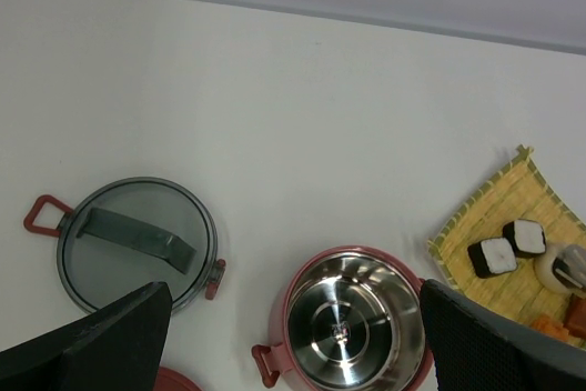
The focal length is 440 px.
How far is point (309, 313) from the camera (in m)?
0.418
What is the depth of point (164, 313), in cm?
14.5
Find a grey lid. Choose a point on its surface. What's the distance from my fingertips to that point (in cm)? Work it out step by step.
Where the fingertips would meet: pixel (291, 292), depth ~ 14.9 cm
Grey lid: pixel (133, 241), depth ~ 35.9 cm
Forward = object depth - fingertip depth = 35.9 - 14.9 = 21.0 cm
Right of the fingertips ~ -13.0 cm
Down from the fingertips ~ -1.5 cm
Total distance = sqrt(forward**2 + right**2 + down**2) = sqrt(21.0**2 + (-13.0)**2 + (-1.5)**2) = 24.7 cm
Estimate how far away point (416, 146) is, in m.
0.537
